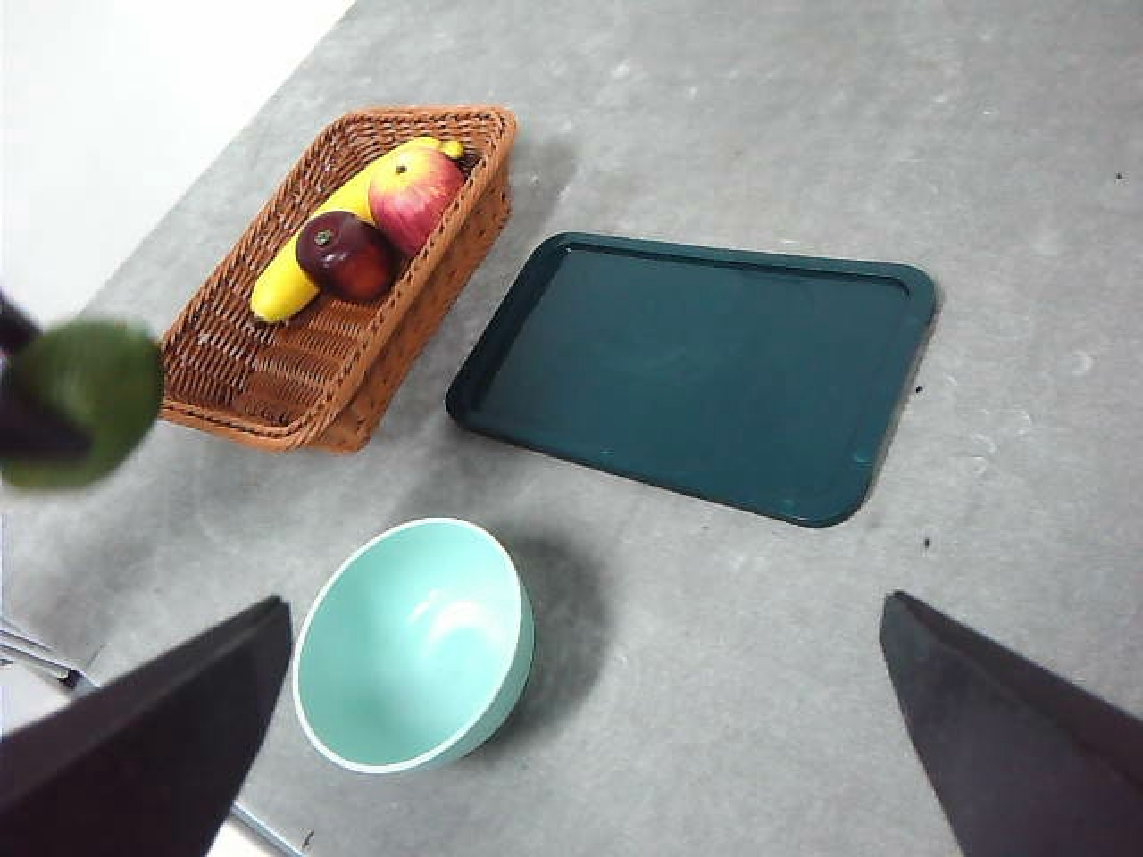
The red-orange fruit is roughly 68 mm across.
The distance separating the avocado at (77, 402) and the basket at (270, 366) is roughly 320 mm.
For the dark red apple versus the avocado, the deeper object is the dark red apple.
